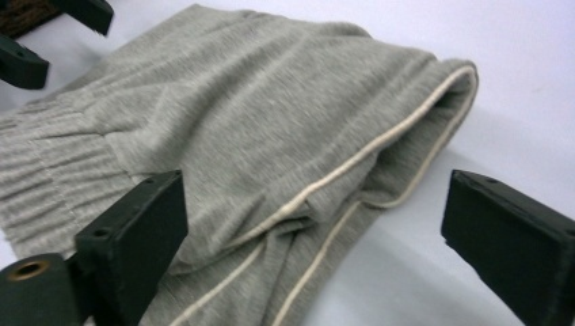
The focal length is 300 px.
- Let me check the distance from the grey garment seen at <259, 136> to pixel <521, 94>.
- 0.149 m
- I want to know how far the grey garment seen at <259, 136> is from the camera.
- 0.129 m
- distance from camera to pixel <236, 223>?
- 0.121 m
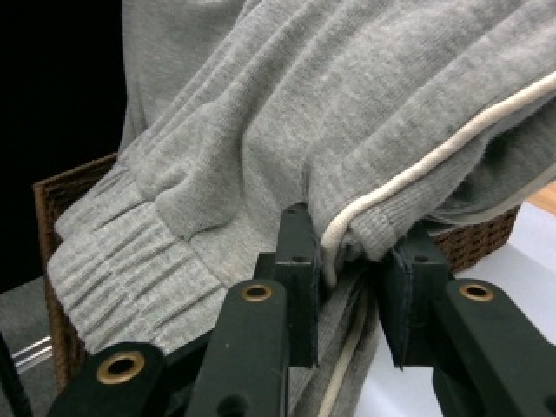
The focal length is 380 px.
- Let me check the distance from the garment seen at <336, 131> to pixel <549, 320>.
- 0.322 m
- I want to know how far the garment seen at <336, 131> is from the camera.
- 0.091 m
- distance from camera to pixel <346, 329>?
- 0.092 m
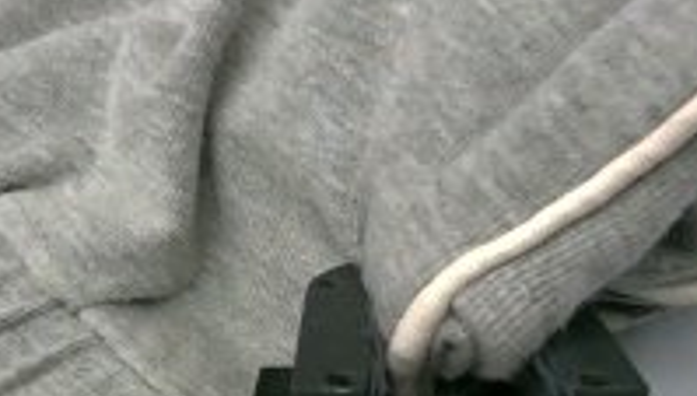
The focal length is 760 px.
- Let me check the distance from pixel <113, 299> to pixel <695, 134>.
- 0.101 m
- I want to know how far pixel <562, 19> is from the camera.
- 0.087 m
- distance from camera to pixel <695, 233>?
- 0.088 m
